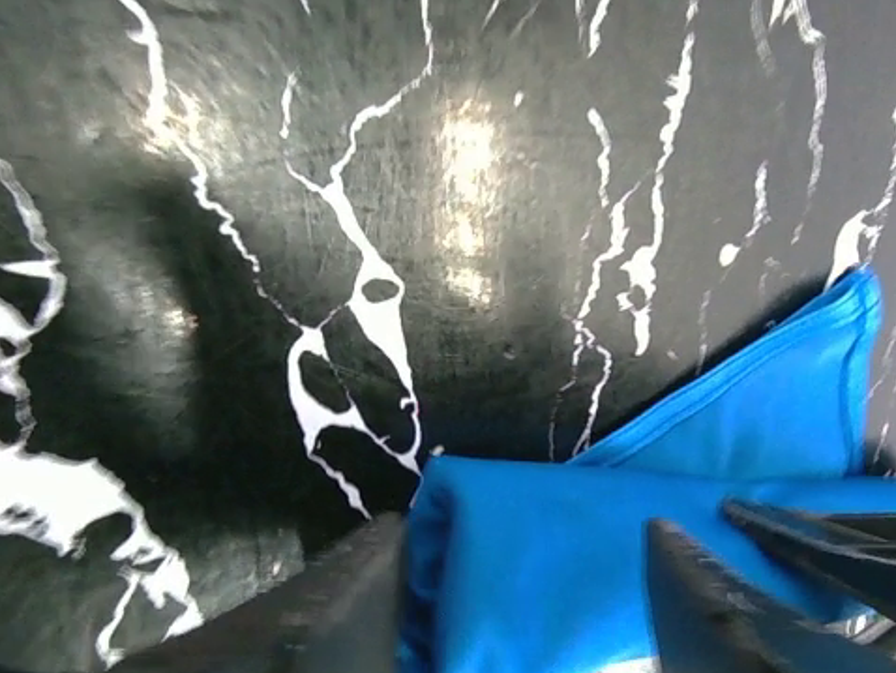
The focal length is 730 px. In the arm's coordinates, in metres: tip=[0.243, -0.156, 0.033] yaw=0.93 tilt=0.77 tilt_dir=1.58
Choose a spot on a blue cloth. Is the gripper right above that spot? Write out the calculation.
Blue cloth: at (525, 552)
Going straight down, the gripper lands at: (512, 520)
Offset right in the image ≈ 0.002 m
Offset up in the image ≈ -0.007 m
Image right, in the arm's axes = (cos(yaw), sin(yaw)) = (cos(0.93), sin(0.93)) = (0.598, 0.802)
Image up, in the arm's axes = (-sin(yaw), cos(yaw)) = (-0.802, 0.598)
Move = offset right · image right + offset up · image up = 0.002 · (0.598, 0.802) + (-0.007) · (-0.802, 0.598) = (0.007, -0.003) m
New position = tip + move = (0.243, -0.156) + (0.007, -0.003) = (0.250, -0.159) m
Distance to move = √(0.007² + (-0.003)²) = 0.008 m
Lined up (within 0.02 m)? 0.008 < 0.02, so yes
